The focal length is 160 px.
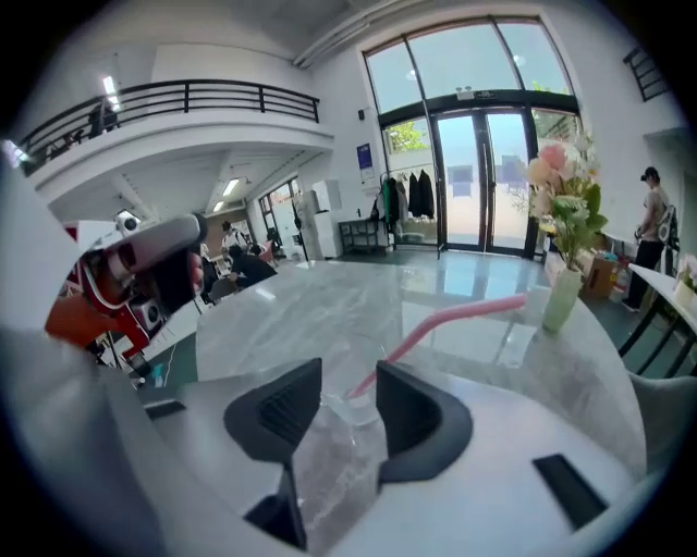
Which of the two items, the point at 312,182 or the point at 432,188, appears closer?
the point at 432,188

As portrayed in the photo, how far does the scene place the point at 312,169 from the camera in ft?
11.211

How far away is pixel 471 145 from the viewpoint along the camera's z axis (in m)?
1.787

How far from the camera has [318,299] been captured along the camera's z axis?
54.4cm

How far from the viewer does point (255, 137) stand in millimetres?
1820

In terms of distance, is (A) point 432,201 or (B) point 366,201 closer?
(A) point 432,201

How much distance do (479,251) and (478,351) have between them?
308.2 centimetres

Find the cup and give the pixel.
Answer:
[353,407]

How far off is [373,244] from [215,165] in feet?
12.004

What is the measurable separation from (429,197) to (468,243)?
3.821 ft

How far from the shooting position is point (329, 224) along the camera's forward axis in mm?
3458

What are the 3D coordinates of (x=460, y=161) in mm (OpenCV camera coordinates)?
(1766, -1888, 2020)

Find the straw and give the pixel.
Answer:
[455, 313]

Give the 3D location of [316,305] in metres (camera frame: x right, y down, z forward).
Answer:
(-0.110, 0.086, 0.517)

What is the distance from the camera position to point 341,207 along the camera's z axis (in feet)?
11.385

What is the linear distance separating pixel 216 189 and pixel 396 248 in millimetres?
4632

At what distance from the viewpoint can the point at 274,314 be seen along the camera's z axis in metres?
0.500

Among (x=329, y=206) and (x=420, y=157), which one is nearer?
(x=420, y=157)

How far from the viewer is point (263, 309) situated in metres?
0.541
